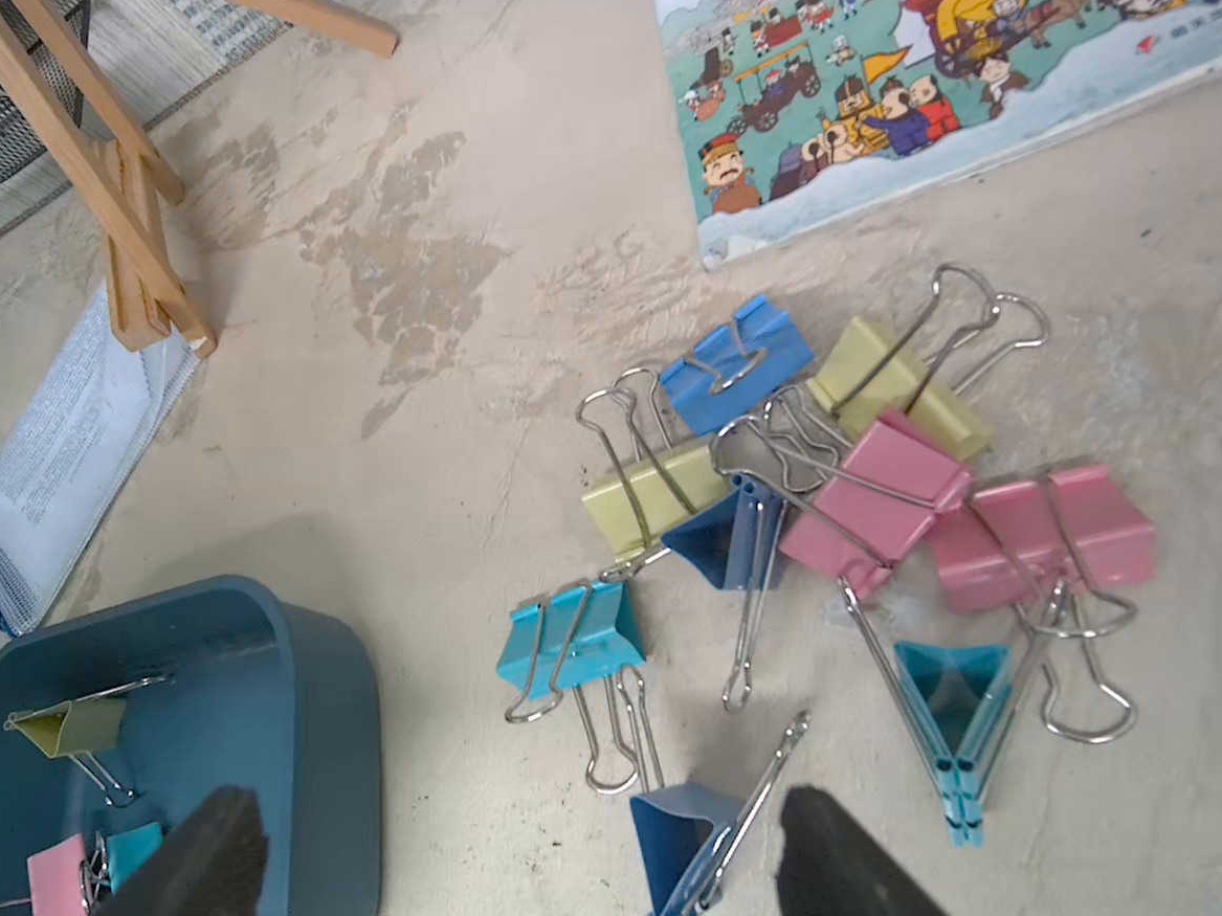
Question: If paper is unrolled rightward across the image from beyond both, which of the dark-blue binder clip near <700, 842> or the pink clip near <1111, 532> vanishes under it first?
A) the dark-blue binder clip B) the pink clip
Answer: A

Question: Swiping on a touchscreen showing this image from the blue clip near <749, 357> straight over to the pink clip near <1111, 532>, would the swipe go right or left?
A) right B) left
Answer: A

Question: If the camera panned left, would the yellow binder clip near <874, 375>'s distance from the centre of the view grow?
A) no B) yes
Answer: B

